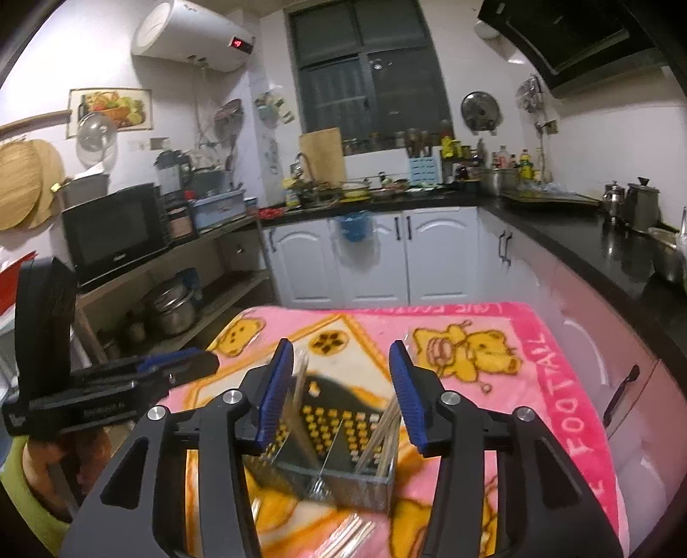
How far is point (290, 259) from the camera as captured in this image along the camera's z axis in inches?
63.45

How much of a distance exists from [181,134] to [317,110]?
3.708ft

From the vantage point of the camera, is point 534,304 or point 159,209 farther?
point 159,209

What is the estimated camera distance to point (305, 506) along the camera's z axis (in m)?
0.23

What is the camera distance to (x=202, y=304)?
1253 mm

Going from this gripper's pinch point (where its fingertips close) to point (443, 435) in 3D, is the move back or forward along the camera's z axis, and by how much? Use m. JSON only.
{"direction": "back", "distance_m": 0.064}

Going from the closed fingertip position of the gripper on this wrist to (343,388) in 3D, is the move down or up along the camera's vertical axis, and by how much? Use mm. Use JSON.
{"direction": "down", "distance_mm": 65}

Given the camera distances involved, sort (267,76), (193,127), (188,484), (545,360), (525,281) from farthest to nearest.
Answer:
(267,76) → (193,127) → (525,281) → (545,360) → (188,484)

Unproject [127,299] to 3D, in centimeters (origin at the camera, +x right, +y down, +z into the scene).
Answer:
(-105.7, 8.6, 98.9)

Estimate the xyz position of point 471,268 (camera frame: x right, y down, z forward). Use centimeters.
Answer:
(71.9, -7.5, 133.2)

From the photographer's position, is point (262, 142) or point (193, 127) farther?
point (262, 142)

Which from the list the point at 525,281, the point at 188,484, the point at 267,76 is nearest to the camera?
the point at 188,484

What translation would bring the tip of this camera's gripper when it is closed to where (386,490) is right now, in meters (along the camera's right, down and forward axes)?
(0.039, 0.149, 0.049)

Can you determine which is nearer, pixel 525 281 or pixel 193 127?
pixel 525 281

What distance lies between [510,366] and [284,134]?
2096 millimetres

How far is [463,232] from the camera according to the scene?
49.96 inches

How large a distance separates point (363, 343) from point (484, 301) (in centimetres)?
99.1

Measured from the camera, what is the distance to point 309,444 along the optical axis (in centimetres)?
25.3

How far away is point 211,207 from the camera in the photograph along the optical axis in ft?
3.98

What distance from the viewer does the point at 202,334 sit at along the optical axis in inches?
45.91

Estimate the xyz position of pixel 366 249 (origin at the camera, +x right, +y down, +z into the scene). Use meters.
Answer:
(0.142, -0.184, 1.462)

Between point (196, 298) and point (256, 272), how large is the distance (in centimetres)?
51.0

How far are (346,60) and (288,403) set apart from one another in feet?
7.74

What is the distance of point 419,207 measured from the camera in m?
1.29

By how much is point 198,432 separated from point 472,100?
2047 mm

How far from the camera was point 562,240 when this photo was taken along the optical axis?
42.9 cm

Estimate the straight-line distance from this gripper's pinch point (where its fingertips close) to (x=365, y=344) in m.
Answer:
0.42
